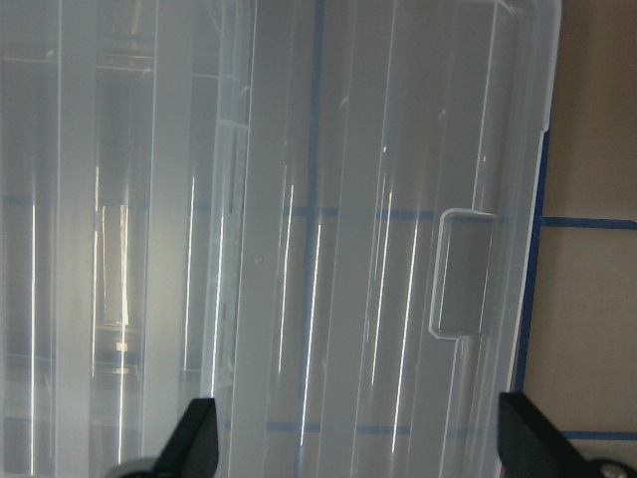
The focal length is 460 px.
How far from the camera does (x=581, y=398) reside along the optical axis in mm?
514

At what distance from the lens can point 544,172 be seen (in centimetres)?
47.8

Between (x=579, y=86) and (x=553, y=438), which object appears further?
(x=579, y=86)

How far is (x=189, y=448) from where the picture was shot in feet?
0.38

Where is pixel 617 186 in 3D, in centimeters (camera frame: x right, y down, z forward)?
(31.1, -5.5, 48.3)

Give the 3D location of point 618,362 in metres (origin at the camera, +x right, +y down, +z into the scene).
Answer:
(0.329, 0.137, 0.509)

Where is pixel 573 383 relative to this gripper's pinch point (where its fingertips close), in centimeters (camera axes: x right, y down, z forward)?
(26.8, 10.3, 35.1)

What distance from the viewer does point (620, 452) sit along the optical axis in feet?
1.72

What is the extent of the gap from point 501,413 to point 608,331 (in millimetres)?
447

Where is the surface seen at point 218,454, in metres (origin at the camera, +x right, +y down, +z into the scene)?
(-0.033, 0.069, 0.148)

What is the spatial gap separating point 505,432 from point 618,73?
468mm

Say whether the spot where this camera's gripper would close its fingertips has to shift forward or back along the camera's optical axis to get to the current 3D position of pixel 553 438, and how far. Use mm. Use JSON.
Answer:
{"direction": "back", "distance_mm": 44}

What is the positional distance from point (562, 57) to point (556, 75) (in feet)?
0.06

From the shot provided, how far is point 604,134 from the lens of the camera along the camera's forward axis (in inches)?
18.73

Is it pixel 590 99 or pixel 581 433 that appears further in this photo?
pixel 581 433

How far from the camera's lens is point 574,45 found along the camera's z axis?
464 millimetres

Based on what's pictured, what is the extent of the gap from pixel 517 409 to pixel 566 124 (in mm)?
427

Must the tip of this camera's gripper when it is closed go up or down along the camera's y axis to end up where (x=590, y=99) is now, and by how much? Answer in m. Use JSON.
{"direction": "up", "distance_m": 0.200}

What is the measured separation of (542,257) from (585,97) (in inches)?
6.66

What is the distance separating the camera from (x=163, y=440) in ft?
1.38

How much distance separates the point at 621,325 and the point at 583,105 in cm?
24.0

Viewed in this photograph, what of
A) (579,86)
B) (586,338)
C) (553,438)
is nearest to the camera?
(553,438)

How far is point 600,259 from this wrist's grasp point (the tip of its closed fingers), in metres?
0.44

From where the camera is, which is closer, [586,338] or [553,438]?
[553,438]

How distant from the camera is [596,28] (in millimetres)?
462

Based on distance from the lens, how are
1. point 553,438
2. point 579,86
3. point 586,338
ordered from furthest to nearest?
point 586,338 > point 579,86 > point 553,438

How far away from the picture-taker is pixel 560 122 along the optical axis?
474 mm
